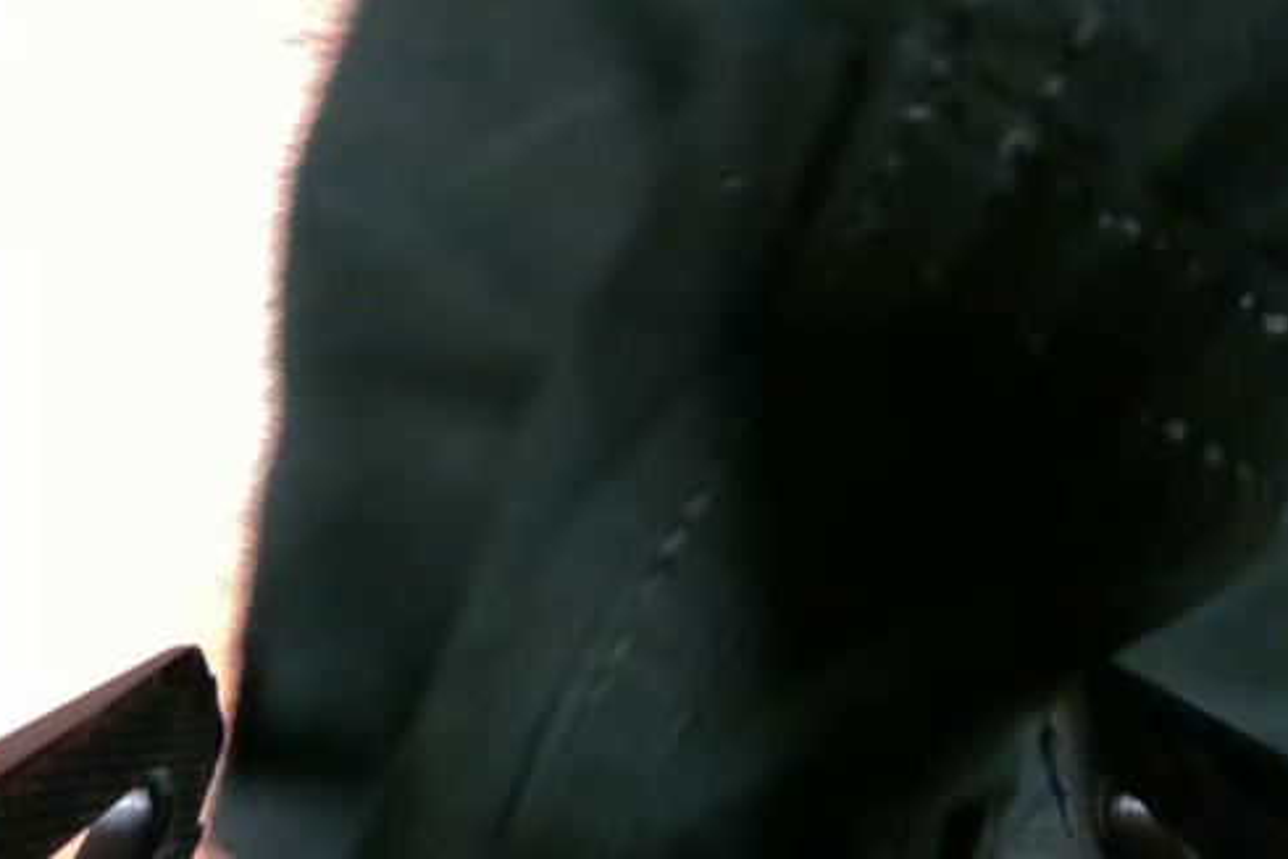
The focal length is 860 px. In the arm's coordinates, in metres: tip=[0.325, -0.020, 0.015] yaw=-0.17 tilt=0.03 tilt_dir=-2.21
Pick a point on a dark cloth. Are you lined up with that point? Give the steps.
Dark cloth: pixel (879, 345)
Where the gripper would land: (632, 589)
Error right in the picture ≈ 0.029 m
Error up in the picture ≈ 0.032 m
Picture right, in the arm's axes = (cos(yaw), sin(yaw)) = (cos(-0.17), sin(-0.17)) = (0.986, -0.169)
Picture up, in the arm's axes = (-sin(yaw), cos(yaw)) = (0.169, 0.986)
Move = error right · picture right + error up · picture up = 0.029 · (0.986, -0.169) + 0.032 · (0.169, 0.986) = (0.034, 0.027) m
New position = tip + move = (0.325, -0.020) + (0.034, 0.027) = (0.359, 0.007) m
Distance to move = √(0.034² + 0.027²) = 0.043 m
Lined up (within 0.02 m)? 0.043 ≥ 0.02, so no
